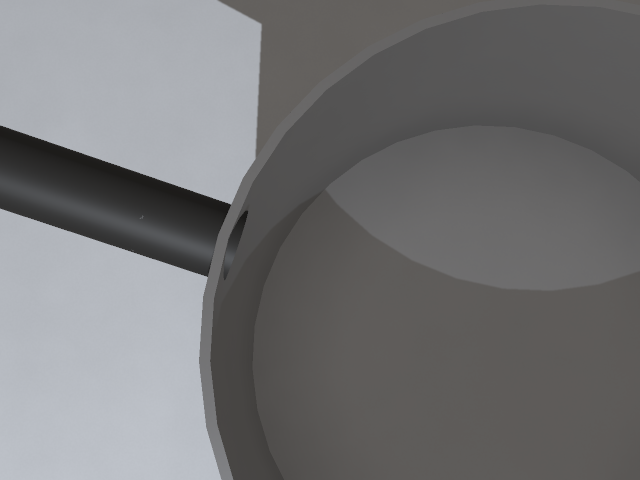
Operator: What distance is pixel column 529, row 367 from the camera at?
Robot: Approx. 34.8 cm.
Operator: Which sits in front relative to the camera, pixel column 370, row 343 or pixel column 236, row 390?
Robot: Pixel column 236, row 390.
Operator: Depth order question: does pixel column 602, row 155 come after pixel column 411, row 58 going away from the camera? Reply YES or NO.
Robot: YES.
